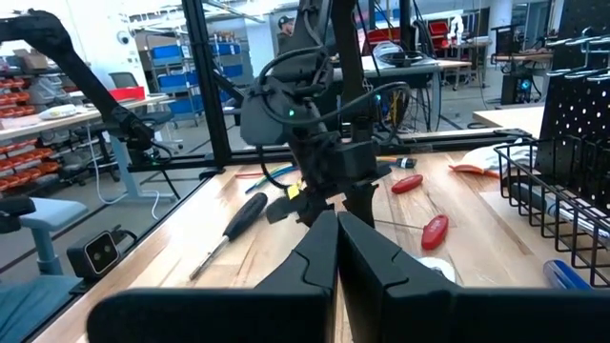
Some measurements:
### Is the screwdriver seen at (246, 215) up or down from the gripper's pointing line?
Down.

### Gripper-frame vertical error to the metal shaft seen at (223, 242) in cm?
19.5 cm down.

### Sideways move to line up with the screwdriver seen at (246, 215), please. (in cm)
10.6 cm left.

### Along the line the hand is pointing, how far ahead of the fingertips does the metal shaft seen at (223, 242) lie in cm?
29.1 cm.

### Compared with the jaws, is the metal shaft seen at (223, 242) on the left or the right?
Left.

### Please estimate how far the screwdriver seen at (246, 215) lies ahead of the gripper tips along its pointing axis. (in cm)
34.3 cm.

